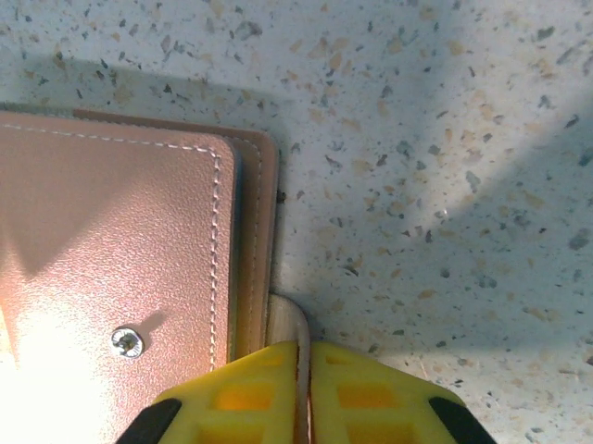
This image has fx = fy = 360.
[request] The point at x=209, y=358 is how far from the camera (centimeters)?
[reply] 8.5cm.
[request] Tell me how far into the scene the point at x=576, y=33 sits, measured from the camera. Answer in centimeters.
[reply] 6.2cm.
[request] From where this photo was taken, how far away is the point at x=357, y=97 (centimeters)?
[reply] 7.5cm.
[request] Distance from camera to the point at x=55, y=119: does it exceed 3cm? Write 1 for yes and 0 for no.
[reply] 1
